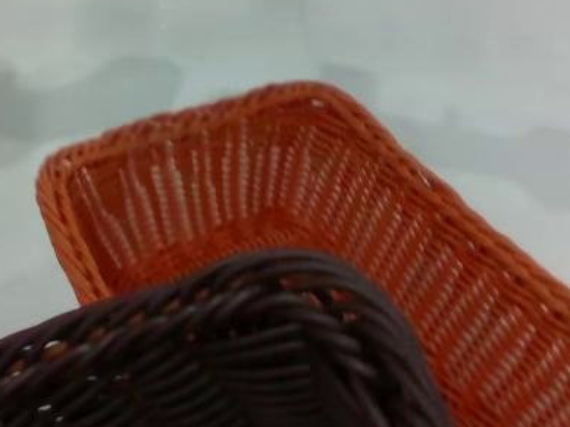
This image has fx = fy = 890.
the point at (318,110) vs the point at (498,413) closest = the point at (498,413)
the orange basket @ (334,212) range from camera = 53.6 cm
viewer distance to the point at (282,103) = 52.6 cm
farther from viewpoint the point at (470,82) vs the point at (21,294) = the point at (470,82)
